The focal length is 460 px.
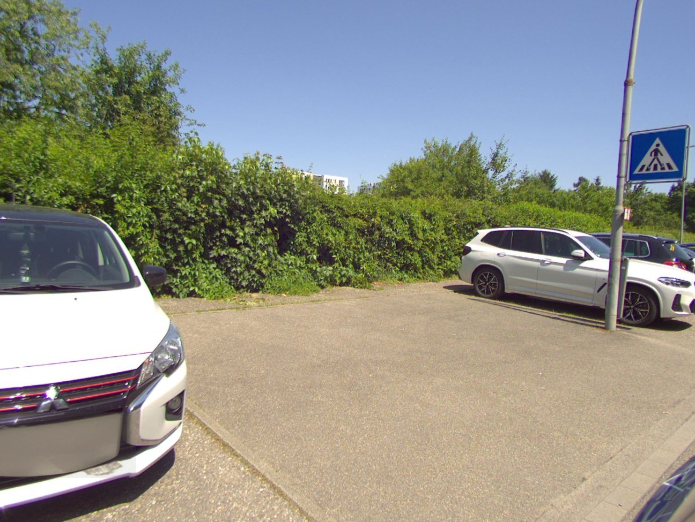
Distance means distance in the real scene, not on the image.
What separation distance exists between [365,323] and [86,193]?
15.2 feet

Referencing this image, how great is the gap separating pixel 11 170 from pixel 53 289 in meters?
4.79

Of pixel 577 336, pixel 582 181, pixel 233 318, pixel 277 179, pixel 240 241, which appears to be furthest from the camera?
pixel 582 181

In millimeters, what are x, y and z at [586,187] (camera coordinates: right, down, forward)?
(13518, -4016, 27778)

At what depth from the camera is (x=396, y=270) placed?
12.7 m

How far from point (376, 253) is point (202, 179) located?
16.9ft

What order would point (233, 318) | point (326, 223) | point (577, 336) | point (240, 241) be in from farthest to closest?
point (326, 223)
point (240, 241)
point (577, 336)
point (233, 318)

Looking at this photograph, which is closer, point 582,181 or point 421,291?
point 421,291

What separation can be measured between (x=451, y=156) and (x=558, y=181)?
223ft

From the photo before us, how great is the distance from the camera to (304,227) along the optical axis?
408 inches

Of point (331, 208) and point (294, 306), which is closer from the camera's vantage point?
point (294, 306)

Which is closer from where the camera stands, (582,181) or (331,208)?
(331,208)

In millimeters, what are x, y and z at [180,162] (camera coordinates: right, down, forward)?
(-2984, -1694, 8013)

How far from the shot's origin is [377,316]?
24.9ft

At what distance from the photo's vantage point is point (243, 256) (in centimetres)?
859

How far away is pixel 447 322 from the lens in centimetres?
768

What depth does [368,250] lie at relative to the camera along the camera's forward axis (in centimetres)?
1161

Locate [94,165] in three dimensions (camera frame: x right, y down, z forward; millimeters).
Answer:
(-3811, -1389, 6670)

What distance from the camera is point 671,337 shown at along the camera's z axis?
25.9 ft

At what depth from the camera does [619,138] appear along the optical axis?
317 inches

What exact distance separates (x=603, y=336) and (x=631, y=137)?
10.5 feet

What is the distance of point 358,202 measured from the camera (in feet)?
38.2

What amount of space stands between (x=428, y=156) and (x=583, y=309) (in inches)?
415
